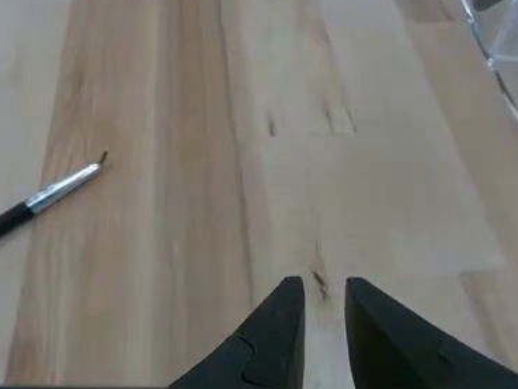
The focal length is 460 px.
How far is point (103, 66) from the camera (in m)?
0.212
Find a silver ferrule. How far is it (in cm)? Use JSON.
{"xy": [56, 190], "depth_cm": 17.1}
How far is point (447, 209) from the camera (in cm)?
18.4
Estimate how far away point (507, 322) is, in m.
0.159
